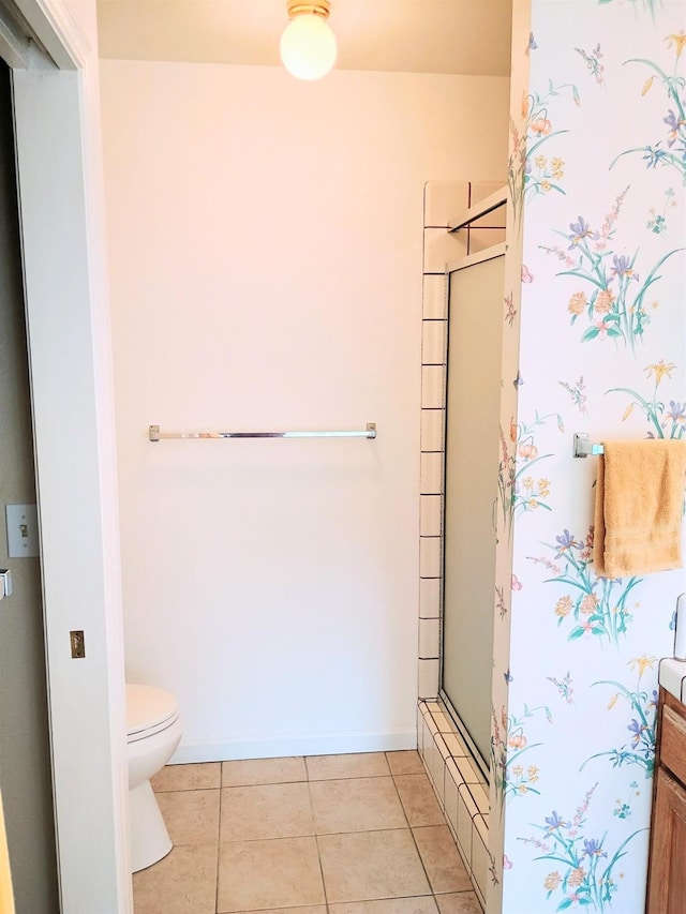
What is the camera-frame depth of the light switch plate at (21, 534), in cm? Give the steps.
Edges: (20, 503), (23, 558)
Real size parallel to the image plane ~ 11.2 cm
Apparent size = sqrt((23 - 20)**2 + (558 - 503)**2) = 55 px
Focal length ~ 750 px
Distance from the camera = focal length * real size / apparent size = 750 * 11.2 / 55 = 152.7 cm
